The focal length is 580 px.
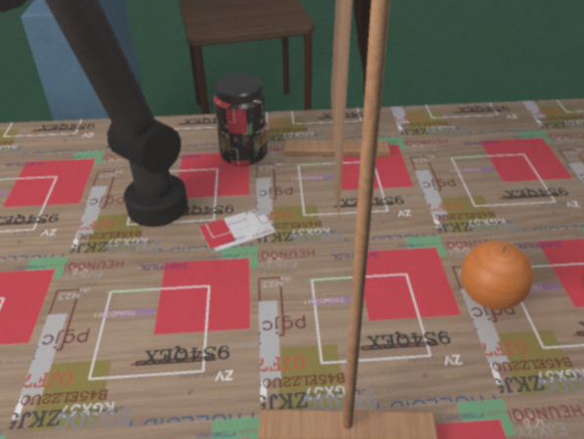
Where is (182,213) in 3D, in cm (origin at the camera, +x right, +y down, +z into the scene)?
(-14.4, -0.8, 76.3)

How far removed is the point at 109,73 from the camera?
60.5 cm

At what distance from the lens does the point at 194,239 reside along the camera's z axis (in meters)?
0.736

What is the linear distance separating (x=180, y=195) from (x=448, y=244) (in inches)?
13.68

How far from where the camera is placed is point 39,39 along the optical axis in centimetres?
138.7

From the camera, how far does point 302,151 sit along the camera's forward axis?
0.863 m

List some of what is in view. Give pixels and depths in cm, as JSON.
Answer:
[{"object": "card", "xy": [236, 230], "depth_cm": 74.6}, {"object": "jar", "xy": [240, 119], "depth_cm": 79.4}]

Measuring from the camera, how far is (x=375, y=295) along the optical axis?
0.658 meters

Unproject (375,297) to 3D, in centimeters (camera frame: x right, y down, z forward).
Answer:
(9.5, 8.8, 65.6)

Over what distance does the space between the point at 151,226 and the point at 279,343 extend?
9.76 inches

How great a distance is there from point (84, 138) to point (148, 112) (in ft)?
0.970

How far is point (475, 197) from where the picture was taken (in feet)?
2.590

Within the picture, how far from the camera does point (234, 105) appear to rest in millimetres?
784

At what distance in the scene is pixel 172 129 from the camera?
693mm

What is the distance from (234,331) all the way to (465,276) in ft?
0.836
